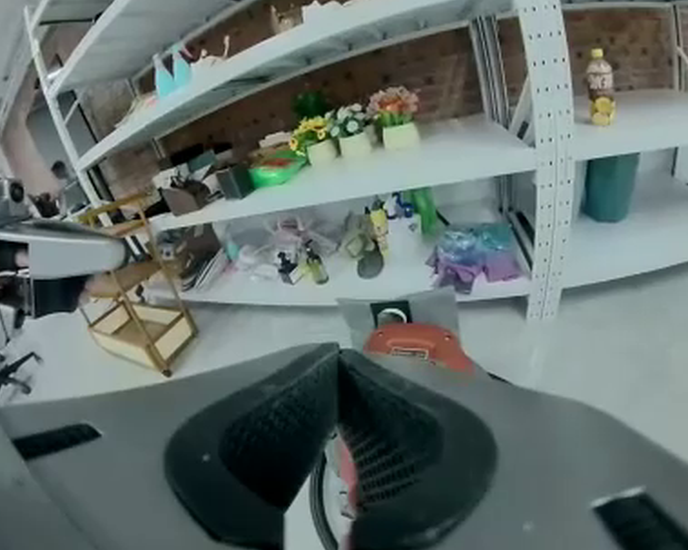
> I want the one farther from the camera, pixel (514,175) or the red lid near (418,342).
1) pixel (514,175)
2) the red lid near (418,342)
1
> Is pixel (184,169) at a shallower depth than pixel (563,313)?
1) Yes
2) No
2
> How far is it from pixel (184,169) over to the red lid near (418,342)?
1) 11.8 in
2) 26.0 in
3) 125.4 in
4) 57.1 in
4
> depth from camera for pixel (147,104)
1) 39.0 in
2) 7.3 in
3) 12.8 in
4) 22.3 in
1
